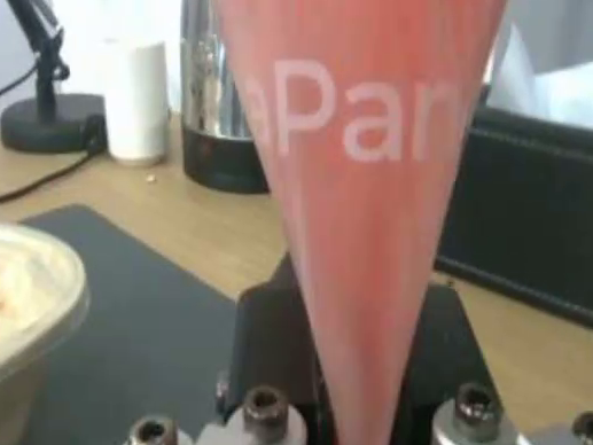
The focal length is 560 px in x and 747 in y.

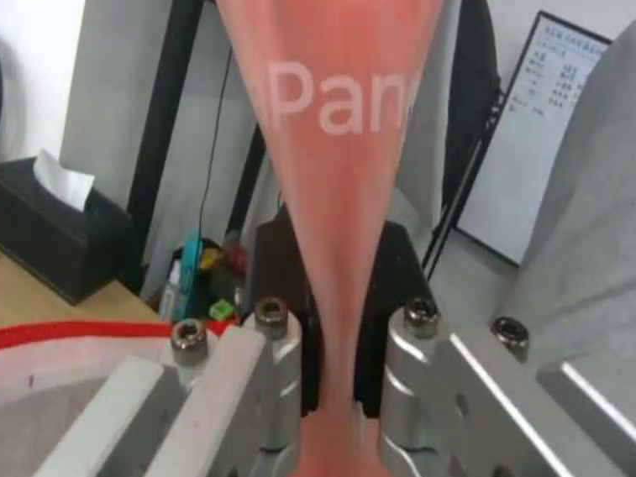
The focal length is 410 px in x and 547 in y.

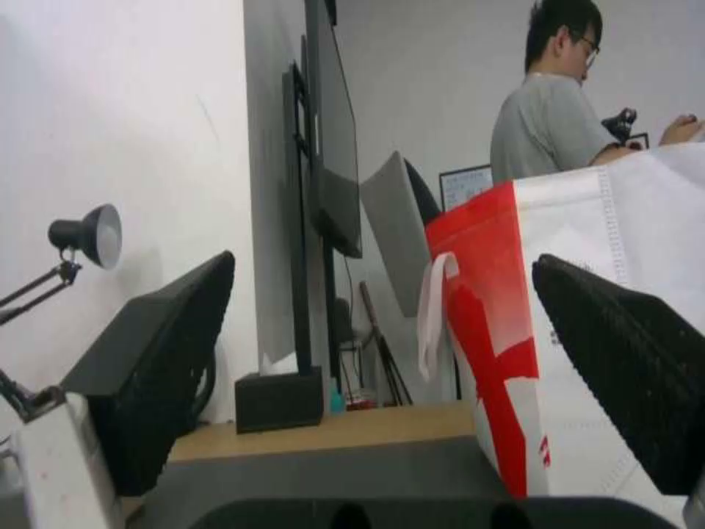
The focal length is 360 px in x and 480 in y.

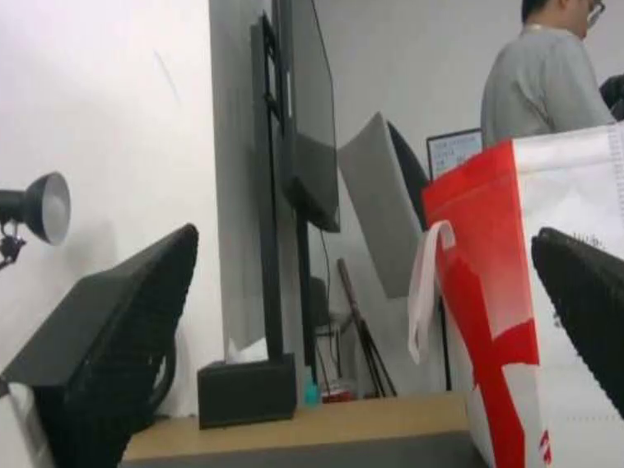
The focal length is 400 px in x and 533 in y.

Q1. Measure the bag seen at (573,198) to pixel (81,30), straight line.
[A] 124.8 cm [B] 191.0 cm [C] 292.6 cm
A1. A

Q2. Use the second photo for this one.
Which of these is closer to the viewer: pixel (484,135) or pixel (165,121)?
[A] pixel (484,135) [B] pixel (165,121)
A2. B

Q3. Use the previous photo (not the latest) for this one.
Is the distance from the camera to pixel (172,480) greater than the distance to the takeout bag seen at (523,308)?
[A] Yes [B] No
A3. A

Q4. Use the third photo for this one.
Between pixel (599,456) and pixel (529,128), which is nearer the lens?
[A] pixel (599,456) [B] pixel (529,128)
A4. A

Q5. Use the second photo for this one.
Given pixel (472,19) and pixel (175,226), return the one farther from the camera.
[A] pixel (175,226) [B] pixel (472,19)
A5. B

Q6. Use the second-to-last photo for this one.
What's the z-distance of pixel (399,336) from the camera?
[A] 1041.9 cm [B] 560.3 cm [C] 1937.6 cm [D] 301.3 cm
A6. D

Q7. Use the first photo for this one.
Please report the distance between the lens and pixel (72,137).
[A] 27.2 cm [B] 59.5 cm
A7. B

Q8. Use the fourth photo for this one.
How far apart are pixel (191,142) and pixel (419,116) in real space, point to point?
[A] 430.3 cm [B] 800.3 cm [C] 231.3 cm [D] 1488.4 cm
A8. C

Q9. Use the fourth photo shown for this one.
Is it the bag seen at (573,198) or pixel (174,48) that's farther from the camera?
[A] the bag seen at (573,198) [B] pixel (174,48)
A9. B

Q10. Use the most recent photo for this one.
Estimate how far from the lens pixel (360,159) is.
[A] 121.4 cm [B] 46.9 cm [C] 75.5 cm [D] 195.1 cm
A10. D

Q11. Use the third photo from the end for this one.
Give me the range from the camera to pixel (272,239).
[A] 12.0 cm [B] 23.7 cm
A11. A

